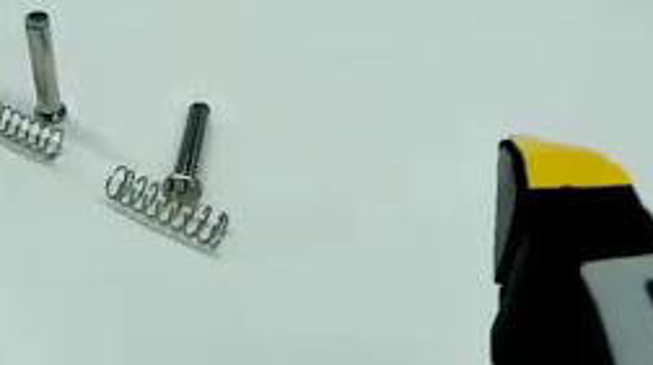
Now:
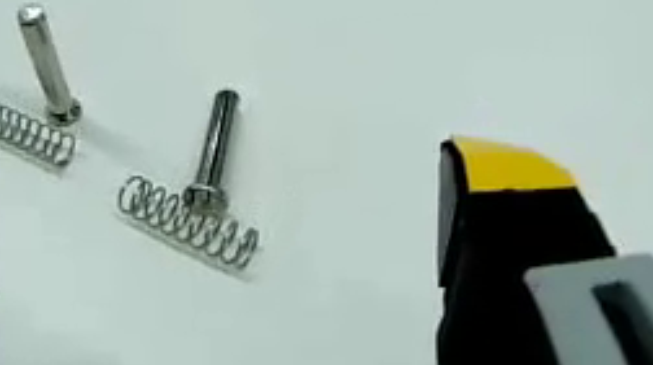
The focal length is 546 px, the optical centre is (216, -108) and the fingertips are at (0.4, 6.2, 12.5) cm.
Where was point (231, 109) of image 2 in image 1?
[203, 118]
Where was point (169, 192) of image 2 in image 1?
[151, 181]
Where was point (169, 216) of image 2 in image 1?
[151, 201]
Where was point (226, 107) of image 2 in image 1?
[198, 116]
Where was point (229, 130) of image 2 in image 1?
[201, 136]
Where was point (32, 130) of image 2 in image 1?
[24, 125]
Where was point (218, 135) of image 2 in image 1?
[192, 140]
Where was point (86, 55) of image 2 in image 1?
[72, 66]
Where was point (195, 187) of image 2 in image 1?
[174, 177]
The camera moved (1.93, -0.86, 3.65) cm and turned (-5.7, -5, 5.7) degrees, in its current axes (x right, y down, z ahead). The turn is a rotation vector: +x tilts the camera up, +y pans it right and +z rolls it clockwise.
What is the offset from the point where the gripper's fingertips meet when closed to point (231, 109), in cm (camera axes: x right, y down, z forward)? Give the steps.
In image 1: (203, 118)
Lens distortion: too large to triangulate
Depth ≈ 21.3 cm
Right of the camera ≈ 0.6 cm
Down from the camera ≈ 9.0 cm
From the fingertips = (right, down, depth) - fingertips = (0.6, 9.0, 21.3) - (0.4, 6.2, 12.5) = (0.2, 2.8, 8.8) cm
Would the fingertips close on that exact spot? no
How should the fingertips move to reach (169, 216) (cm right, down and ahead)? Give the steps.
In image 1: (151, 201)
Lens distortion: large, but it mostly cancels out here
With the camera's turn undone = (151, 201) rotated by (5.7, 5, -5.7) degrees = (228, 134)
Shift in y = 134 - 216 = -82 px
Pixels from centre = 134 - (-108) = 242 px
Depth = (focal length · move down - pixels from centre · move ahead) / shift = (546 · (-0.86) - 242 · 3.65) / (-82) = (-469.56 - 883.3) / (-82) = -1352.86 / (-82) = 16.5 cm
Right of the camera ≈ -1.6 cm
Down from the camera ≈ 11.2 cm
From the fingertips = (right, down, depth) - fingertips = (-1.6, 11.2, 16.5) - (0.4, 6.2, 12.5) = (-2.0, 5.0, 4.0) cm
Would the fingertips close on that exact spot? no
